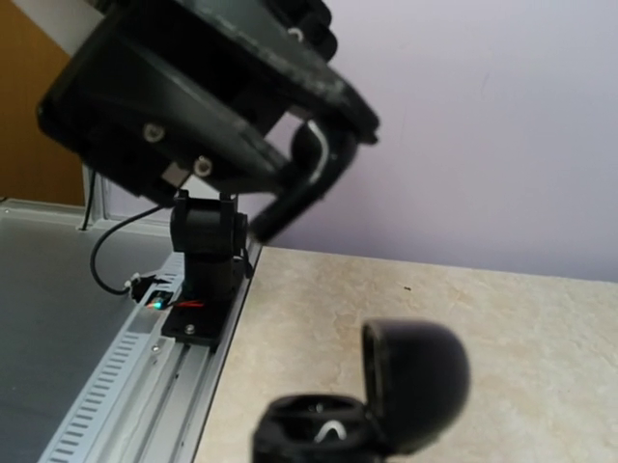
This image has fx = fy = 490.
What depth would a depth sensor at the camera report for the point at x=86, y=310? Round it.

approximately 0.58 metres

Report the depth value at the point at x=333, y=195. Round it.

approximately 0.80 metres

Am I right that the point at x=514, y=373 is closer to the camera than the point at x=446, y=175, or not? Reply YES or NO.

YES

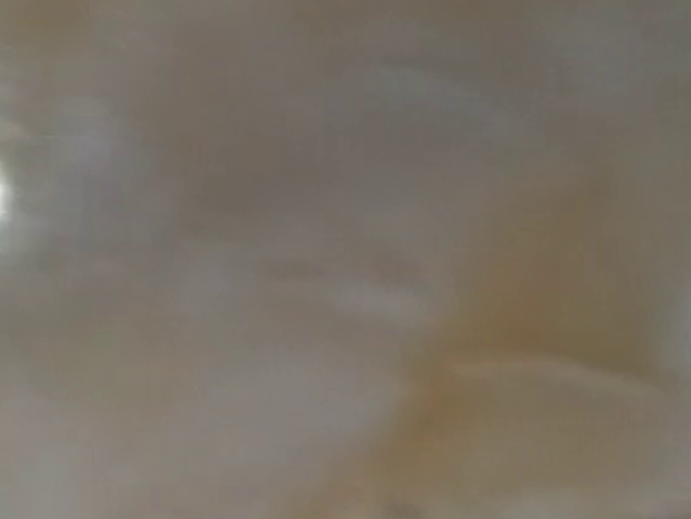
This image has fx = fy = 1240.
What depth would a depth sensor at the camera report for the point at x=284, y=284? Round it.

approximately 0.15 metres

Report the depth value at the point at x=684, y=217. Round it.

approximately 0.15 metres

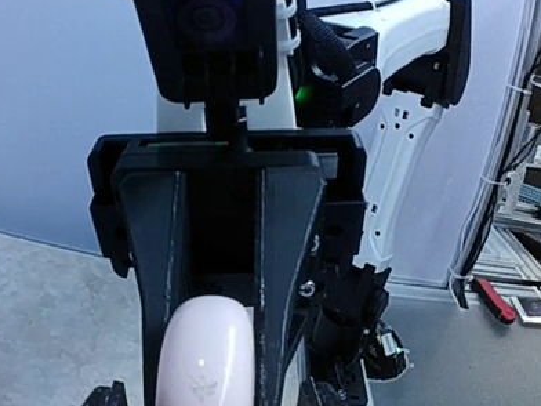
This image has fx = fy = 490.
What depth would a depth sensor at the camera report for the point at x=440, y=22? Round it.

approximately 0.40 metres

Report the depth value at the point at x=351, y=49. Round it.

approximately 0.27 metres

